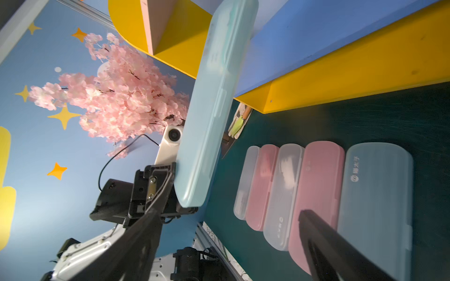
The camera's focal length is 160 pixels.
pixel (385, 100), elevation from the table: 0 millimetres
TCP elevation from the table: 254 millimetres
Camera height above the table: 306 millimetres
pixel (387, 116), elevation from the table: 0 millimetres
